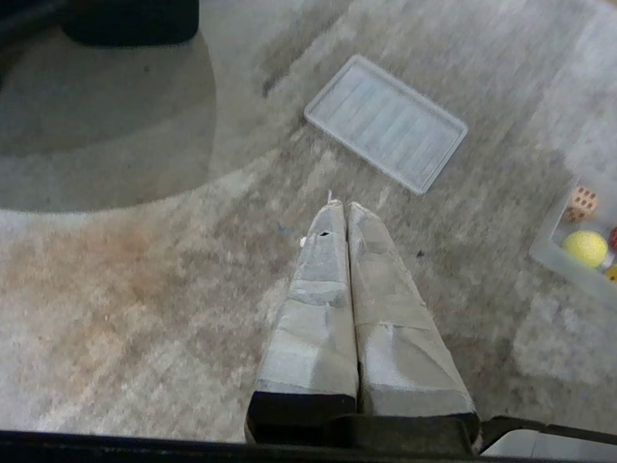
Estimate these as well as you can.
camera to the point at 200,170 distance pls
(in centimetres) about 73.0 cm
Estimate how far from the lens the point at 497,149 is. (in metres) about 0.803 m
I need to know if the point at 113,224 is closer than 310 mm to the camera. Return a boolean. false
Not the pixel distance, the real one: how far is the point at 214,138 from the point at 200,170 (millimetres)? about 69 mm
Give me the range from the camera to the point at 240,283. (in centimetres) about 67.1 cm
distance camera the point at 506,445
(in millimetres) about 395 mm
